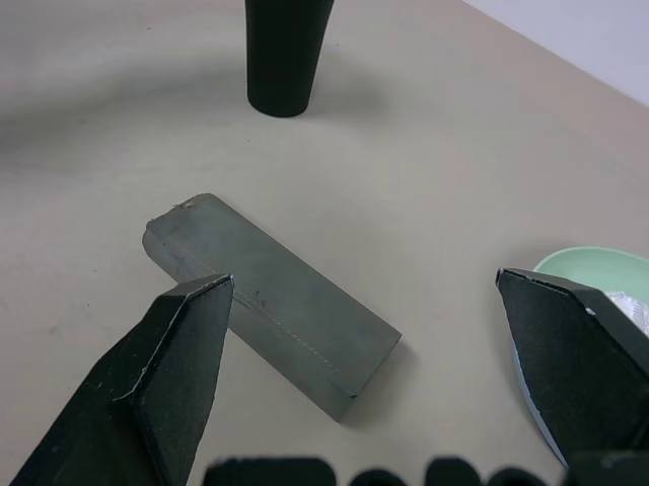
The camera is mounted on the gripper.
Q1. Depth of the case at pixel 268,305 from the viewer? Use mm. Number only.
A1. 208

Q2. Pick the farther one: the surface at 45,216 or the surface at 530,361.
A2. surface at 45,216

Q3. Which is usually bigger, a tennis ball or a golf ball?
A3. A tennis ball

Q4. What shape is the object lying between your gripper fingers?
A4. A long rectangular block

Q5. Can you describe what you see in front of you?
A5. A grey-green case lies on a pale surface between my two dark gripper fingers, with a black tapered object behind it and part of a light green container on the right.

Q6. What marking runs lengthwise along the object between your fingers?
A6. A thin line of stitching runs along it.

